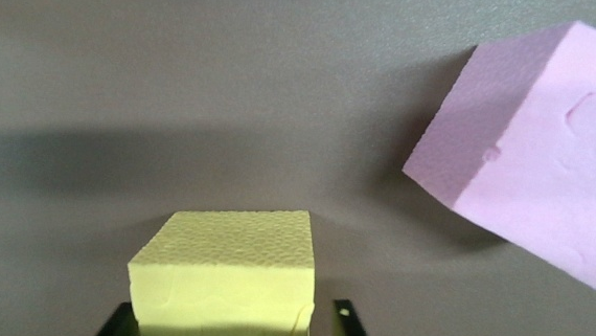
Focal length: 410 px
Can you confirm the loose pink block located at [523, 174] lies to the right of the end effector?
Yes.
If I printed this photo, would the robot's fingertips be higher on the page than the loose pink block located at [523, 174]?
No.
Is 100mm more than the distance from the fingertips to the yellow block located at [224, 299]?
Yes.
